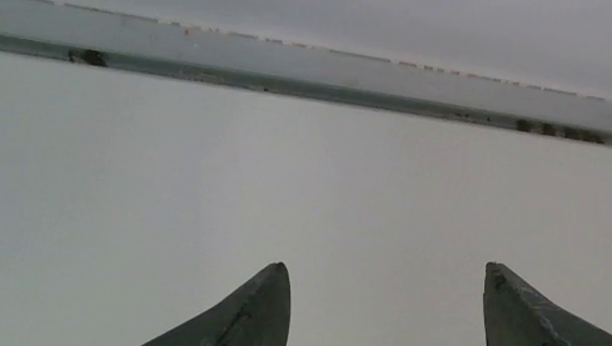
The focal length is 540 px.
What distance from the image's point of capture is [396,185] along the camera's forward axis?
0.936 ft

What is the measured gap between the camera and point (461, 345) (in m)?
0.272

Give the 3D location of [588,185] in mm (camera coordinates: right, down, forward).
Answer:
(166, 7, 295)

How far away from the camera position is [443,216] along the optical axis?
0.932 feet

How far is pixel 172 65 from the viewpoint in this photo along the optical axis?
29.0cm

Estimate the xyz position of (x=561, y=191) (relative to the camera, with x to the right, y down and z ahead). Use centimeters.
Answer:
(14.8, 1.0, 29.3)

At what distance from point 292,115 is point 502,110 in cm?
12.1

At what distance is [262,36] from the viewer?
0.952 feet

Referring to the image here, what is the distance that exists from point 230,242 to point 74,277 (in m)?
0.071

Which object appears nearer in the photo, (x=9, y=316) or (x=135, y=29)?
(x=9, y=316)

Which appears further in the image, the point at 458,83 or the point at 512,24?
the point at 458,83

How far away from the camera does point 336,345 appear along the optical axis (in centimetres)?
26.7

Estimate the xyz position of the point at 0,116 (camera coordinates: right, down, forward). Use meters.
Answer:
(-0.139, -0.025, 0.275)

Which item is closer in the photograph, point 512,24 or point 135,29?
point 512,24

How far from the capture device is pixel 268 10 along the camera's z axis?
0.274 metres

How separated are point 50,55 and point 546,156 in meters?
0.265

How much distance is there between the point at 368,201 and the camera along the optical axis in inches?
11.11

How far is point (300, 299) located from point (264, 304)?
15.8cm

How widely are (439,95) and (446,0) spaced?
0.191ft

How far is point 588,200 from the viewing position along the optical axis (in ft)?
0.961

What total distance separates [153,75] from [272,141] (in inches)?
2.62
